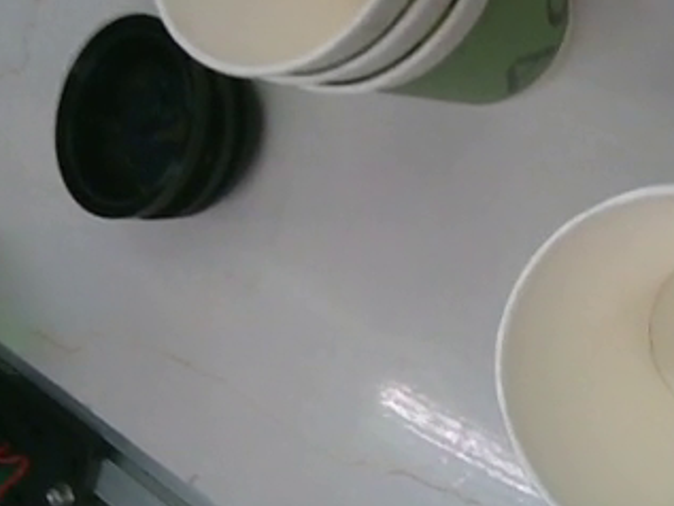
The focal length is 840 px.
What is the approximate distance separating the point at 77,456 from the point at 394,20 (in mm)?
330

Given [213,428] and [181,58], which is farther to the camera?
[213,428]

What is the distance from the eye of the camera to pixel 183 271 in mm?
415

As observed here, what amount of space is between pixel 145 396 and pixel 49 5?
225 mm

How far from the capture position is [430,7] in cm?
20.1

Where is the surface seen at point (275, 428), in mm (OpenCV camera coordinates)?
(-27, 79, 383)

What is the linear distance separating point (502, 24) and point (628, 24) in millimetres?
79

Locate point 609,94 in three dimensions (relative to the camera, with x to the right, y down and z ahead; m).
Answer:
(0.099, -0.058, 0.296)

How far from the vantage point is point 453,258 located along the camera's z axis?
0.332m

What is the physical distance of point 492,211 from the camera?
0.323 metres

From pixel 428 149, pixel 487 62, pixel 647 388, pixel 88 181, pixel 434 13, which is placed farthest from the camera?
pixel 88 181

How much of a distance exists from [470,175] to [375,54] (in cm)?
13.3

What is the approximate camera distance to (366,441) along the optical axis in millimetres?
355

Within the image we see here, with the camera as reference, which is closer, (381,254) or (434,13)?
(434,13)

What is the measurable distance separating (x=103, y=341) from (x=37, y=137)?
125mm

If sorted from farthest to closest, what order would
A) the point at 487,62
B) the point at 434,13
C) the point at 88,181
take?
the point at 88,181, the point at 487,62, the point at 434,13

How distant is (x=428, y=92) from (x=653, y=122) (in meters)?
0.089

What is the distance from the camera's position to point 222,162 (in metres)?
0.363

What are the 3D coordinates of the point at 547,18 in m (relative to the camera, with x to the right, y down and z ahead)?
(0.069, -0.077, 0.268)

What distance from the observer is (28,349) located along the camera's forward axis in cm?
48.2

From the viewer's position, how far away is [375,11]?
18.8 cm

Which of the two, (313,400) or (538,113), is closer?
(538,113)

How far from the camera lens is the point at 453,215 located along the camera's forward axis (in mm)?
332
